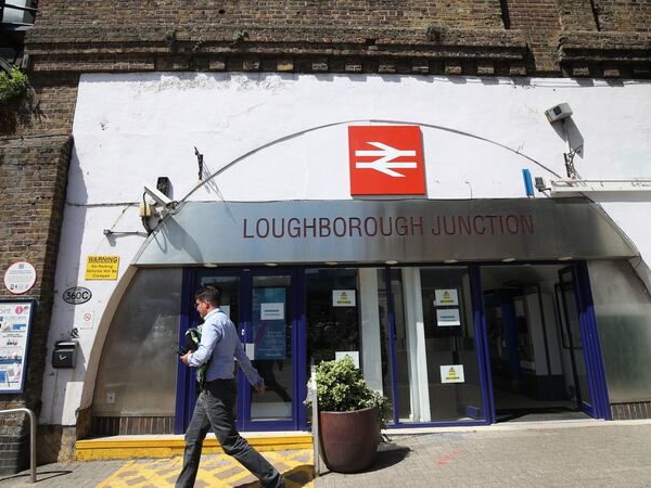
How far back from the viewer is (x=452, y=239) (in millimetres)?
6267

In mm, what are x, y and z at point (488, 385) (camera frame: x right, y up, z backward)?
(2495, -2165, -6272)

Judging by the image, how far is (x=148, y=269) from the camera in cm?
615

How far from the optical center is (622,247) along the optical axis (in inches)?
255

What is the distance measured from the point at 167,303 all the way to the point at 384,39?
219 inches

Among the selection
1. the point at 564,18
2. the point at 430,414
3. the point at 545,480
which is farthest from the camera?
the point at 564,18

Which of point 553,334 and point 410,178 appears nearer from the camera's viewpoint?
point 410,178

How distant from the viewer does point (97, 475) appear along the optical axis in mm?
4851

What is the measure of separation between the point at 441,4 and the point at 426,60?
4.28 ft

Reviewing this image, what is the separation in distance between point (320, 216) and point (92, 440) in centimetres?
441

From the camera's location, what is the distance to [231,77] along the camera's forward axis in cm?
677

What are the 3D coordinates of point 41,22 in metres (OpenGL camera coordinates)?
(-4.79, 3.75, -6.81)

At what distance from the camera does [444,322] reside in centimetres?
646

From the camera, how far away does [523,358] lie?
29.1 feet

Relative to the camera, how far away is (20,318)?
547 centimetres

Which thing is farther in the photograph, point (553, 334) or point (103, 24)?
point (553, 334)

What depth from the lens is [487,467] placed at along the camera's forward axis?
14.9ft

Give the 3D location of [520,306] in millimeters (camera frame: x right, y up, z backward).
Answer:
(4287, -1375, -9047)

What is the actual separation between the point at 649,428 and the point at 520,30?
651cm

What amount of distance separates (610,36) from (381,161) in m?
4.73

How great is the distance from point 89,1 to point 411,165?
20.4 ft

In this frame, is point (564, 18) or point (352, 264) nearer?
point (352, 264)

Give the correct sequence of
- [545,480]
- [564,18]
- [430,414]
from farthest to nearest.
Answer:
[564,18]
[430,414]
[545,480]
